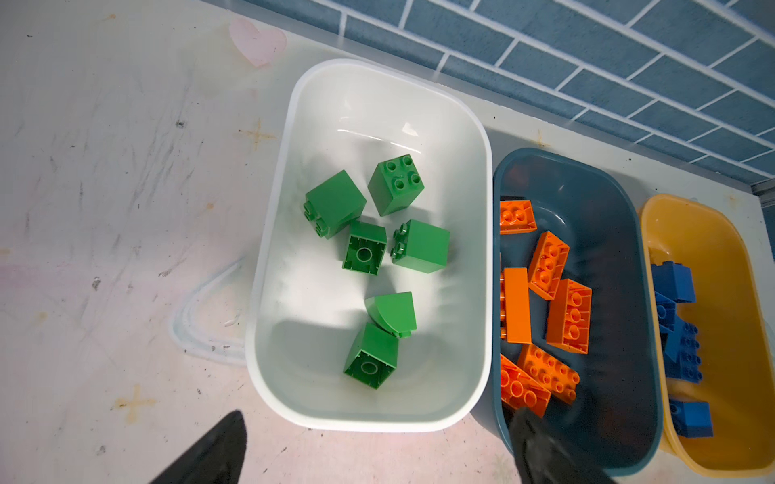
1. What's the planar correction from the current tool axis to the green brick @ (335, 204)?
1.2 in left, then 1.1 in up.
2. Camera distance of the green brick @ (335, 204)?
About 8.6 in.
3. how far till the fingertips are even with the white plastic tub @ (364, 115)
About 8.6 in.
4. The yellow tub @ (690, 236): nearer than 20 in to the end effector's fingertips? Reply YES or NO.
YES.
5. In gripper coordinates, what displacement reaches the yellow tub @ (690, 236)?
14.7 in right, then 1.1 in down, then 9.2 in forward.
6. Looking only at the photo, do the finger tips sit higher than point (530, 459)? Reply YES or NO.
YES.
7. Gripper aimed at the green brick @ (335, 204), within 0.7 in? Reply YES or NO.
NO.
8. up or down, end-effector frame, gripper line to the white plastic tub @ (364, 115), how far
3.5 in up.
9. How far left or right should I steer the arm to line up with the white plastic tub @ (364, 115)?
0.3 in left.
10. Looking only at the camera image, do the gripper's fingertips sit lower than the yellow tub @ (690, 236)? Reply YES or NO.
YES.
